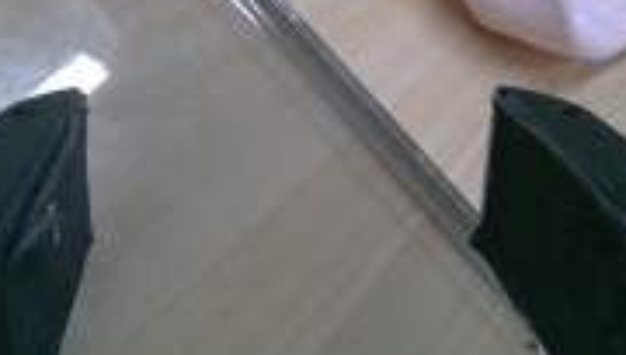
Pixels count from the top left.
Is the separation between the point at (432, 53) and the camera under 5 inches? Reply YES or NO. NO.
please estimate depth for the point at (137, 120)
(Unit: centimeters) 15.7 centimeters.
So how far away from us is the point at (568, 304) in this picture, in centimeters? 8.3 centimeters.
